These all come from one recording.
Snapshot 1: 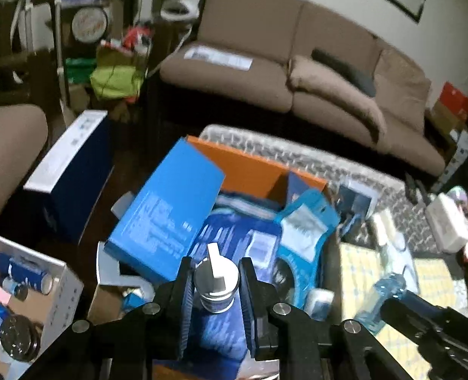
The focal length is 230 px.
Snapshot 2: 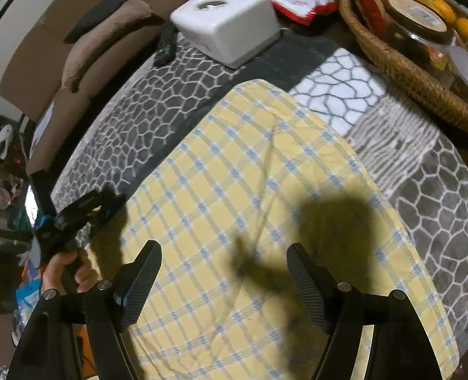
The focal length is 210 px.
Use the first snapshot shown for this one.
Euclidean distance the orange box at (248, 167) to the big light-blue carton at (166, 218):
18 cm
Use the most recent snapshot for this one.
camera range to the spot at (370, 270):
16 cm
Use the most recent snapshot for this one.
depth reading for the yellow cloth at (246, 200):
23 cm
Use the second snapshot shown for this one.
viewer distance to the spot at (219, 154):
26 cm
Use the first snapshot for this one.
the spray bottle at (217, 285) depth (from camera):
10 cm
